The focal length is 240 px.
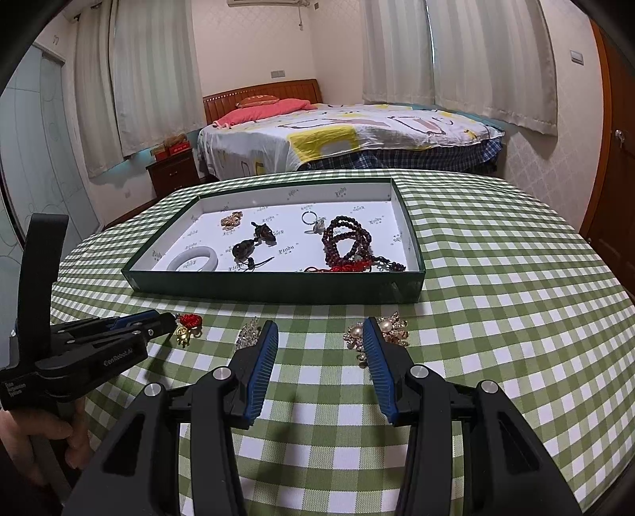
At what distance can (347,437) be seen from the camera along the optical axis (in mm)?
117

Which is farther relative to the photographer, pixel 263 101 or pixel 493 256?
pixel 263 101

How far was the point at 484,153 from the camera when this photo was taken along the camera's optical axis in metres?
1.049

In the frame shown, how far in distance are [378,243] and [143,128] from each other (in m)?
2.547

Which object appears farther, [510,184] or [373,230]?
[510,184]

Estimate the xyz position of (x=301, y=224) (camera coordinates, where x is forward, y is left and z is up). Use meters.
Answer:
(0.314, 0.025, 0.053)

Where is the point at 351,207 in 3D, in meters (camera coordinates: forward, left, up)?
(0.339, -0.043, 0.082)

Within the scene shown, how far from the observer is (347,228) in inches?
11.64

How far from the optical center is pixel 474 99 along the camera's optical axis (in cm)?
105.2

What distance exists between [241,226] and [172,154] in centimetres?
212.1

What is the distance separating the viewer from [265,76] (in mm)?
2067

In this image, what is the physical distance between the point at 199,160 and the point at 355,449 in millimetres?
2670

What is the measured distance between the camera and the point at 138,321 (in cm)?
14.9

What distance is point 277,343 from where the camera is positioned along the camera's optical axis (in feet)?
0.386

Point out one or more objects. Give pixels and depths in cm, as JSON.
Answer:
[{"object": "bed", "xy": [349, 135], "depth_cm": 63.3}, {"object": "red charm", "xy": [189, 322], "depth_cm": 18.8}, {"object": "pearl cluster brooch", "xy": [395, 329], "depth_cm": 16.2}]

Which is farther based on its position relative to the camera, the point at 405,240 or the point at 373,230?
the point at 373,230

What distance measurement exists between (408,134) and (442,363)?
2.771 ft

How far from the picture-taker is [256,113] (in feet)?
5.876
